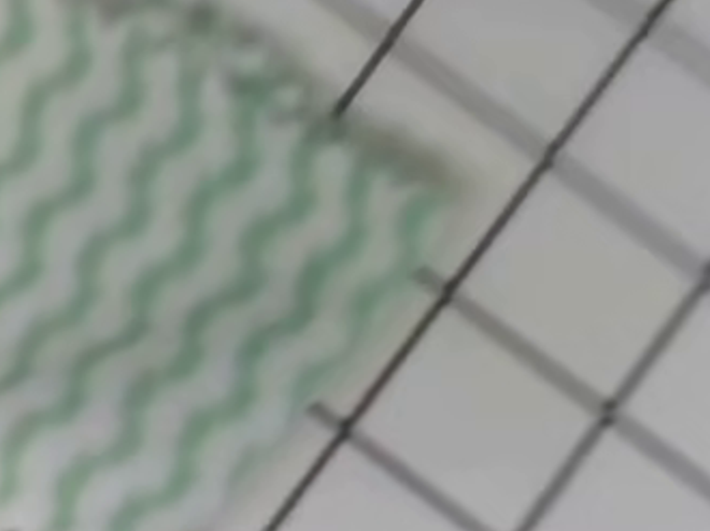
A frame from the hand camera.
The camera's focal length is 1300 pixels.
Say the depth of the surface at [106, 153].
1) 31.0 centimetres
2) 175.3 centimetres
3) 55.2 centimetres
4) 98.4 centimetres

1) 31.0 centimetres

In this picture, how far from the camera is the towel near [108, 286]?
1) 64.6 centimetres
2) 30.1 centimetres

2) 30.1 centimetres

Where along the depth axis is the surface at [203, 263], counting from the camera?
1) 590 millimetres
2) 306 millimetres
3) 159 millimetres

2) 306 millimetres

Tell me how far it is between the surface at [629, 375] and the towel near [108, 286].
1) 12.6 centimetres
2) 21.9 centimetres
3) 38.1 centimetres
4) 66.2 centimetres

1) 12.6 centimetres

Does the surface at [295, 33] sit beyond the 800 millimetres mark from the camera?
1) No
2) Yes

1) No

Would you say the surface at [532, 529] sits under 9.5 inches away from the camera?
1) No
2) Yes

1) No

